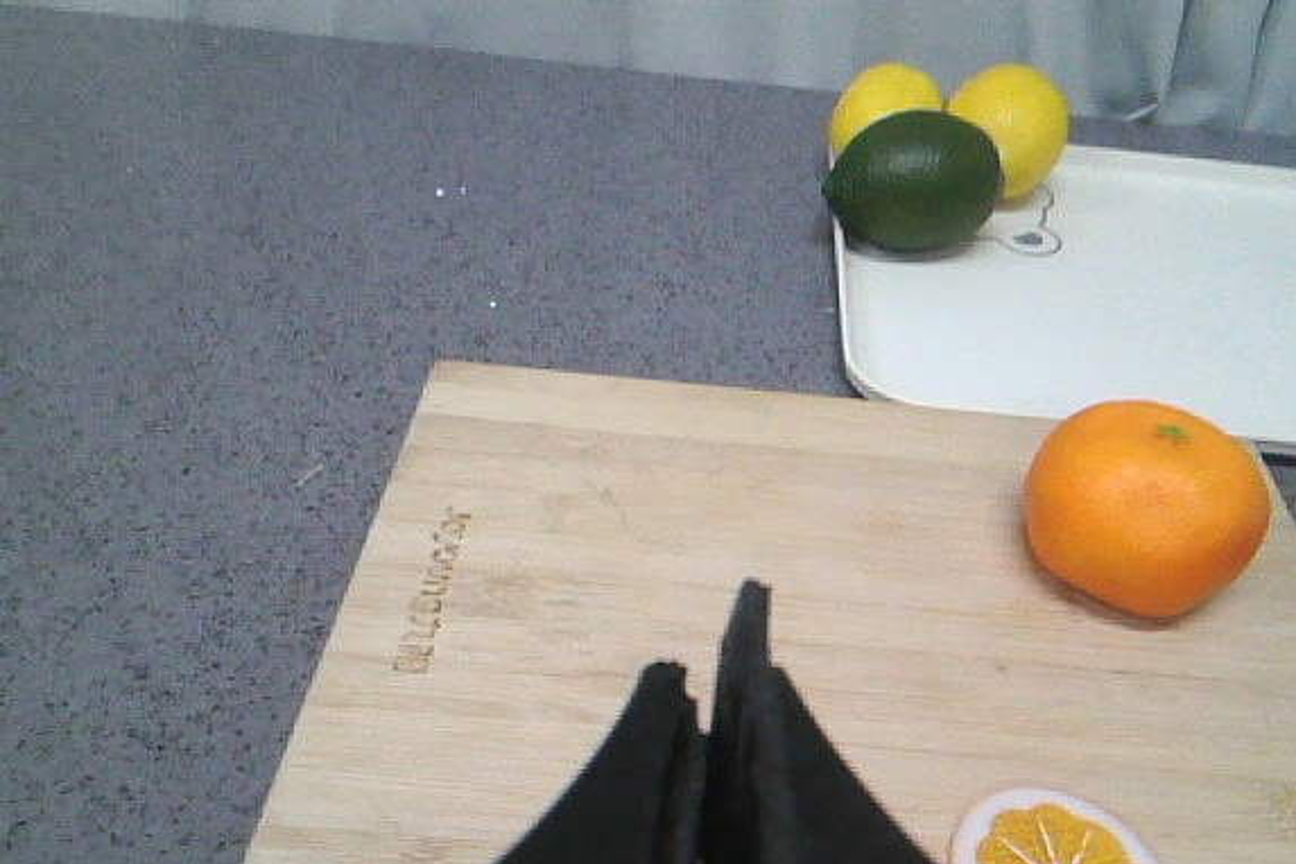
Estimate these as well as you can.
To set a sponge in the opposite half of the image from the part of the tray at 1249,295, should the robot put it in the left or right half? left
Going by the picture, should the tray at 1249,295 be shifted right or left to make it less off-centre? left
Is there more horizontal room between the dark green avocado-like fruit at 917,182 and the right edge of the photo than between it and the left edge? no
